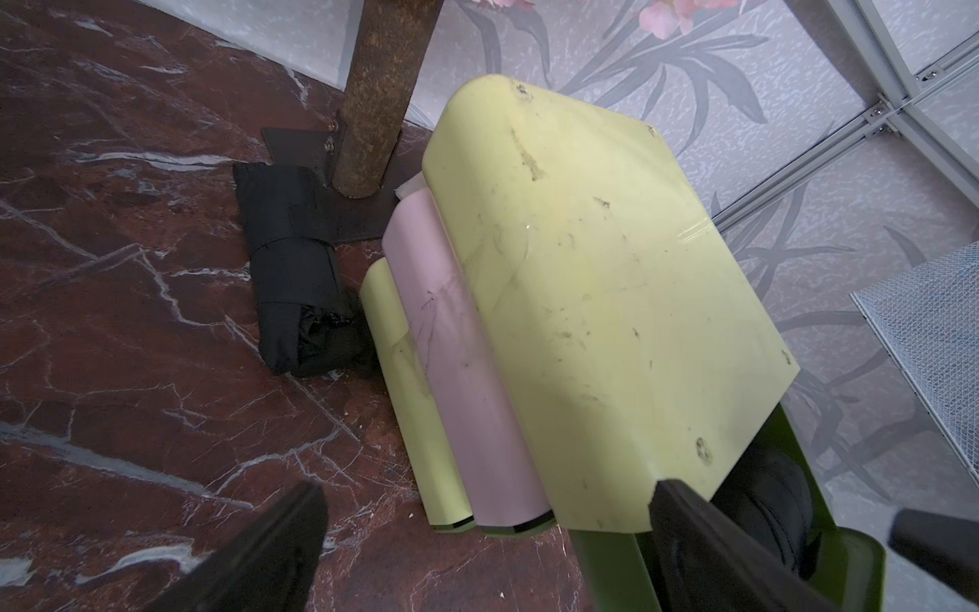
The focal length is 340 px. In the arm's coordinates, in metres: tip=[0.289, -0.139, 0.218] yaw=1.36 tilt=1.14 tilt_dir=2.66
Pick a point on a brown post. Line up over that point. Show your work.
Brown post: at (375, 79)
Spot straight below the gripper: (340, 532)
Error right in the image ≈ -0.064 m (as if seen from straight overhead; perspective puts the point's pixel right of the landing spot)
Error up in the image ≈ 0.284 m
Image right, in the arm's axes = (cos(yaw), sin(yaw)) = (cos(1.36), sin(1.36)) = (0.209, 0.978)
Image up, in the arm's axes = (-sin(yaw), cos(yaw)) = (-0.978, 0.209)
Move = error right × image right + error up × image up = -0.064 × (0.209, 0.978) + 0.284 × (-0.978, 0.209) = (-0.291, -0.003) m
New position = tip + move = (0.289, -0.139) + (-0.291, -0.003) = (-0.002, -0.142) m
Length of the move = √((-0.291)² + (-0.003)²) = 0.291 m
Lined up before moving (within 0.02 m)? 0.291 ≥ 0.02, so no
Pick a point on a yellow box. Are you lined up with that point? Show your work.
Yellow box: at (582, 264)
Spot straight below the gripper: (340, 532)
Error right in the image ≈ 0.032 m
Error up in the image ≈ 0.077 m
Image right, in the arm's axes = (cos(yaw), sin(yaw)) = (cos(1.36), sin(1.36)) = (0.209, 0.978)
Image up, in the arm's axes = (-sin(yaw), cos(yaw)) = (-0.978, 0.209)
Move = error right × image right + error up × image up = 0.032 × (0.209, 0.978) + 0.077 × (-0.978, 0.209) = (-0.069, 0.047) m
New position = tip + move = (0.289, -0.139) + (-0.069, 0.047) = (0.220, -0.092) m
Length of the move = √((-0.069)² + 0.047²) = 0.083 m
Lined up (within 0.02 m)? 0.083 ≥ 0.02, so no
